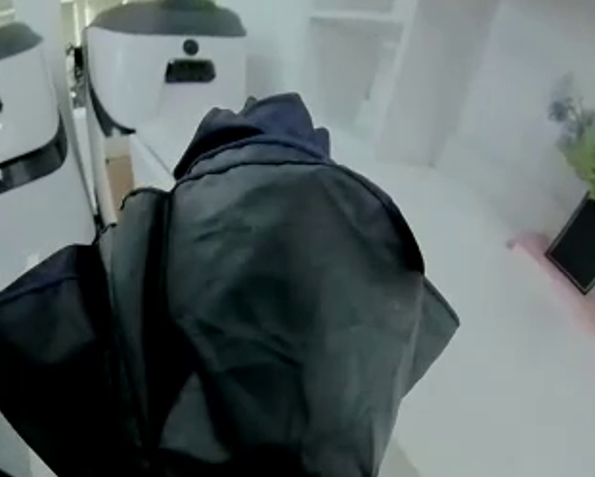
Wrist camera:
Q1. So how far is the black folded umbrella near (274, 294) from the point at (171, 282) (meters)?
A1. 0.028

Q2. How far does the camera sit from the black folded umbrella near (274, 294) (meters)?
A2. 0.071

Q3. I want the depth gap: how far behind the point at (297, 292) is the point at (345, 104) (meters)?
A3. 0.710

